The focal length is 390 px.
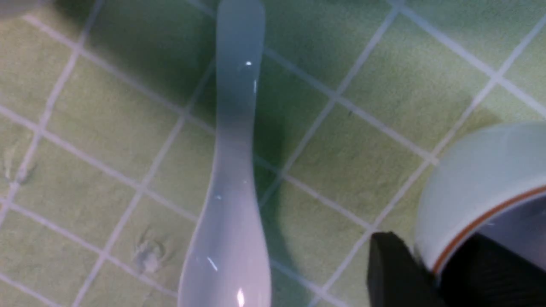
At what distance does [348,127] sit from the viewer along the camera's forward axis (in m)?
0.162

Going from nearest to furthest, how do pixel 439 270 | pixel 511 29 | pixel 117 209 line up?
pixel 439 270, pixel 511 29, pixel 117 209

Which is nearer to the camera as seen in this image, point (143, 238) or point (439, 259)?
point (439, 259)

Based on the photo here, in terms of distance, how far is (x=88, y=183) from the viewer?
0.174 m

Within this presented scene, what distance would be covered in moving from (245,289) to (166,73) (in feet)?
0.347

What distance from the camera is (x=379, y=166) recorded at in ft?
0.546

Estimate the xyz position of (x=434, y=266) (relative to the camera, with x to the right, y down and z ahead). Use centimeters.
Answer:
(4.4, 3.0, 11.1)

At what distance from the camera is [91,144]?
16.8cm

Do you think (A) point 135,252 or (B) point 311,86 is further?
(A) point 135,252

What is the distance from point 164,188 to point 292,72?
7.6 centimetres

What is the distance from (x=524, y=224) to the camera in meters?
0.167

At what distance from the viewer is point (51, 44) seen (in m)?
0.155

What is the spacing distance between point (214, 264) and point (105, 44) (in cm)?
10.7

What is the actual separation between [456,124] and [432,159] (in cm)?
1.7

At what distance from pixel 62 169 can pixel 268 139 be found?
9.3 cm

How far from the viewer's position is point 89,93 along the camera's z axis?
0.161 meters

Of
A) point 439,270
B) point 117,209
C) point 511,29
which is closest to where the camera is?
point 439,270

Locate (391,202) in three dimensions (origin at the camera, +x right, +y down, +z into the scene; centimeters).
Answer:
(4.9, 1.8, 17.1)

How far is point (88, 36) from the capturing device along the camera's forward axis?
154mm

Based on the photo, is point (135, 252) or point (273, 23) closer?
point (273, 23)

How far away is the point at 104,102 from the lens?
0.531 feet

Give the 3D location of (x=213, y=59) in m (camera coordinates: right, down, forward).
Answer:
(-0.027, -0.040, 0.155)

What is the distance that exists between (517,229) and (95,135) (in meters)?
0.186
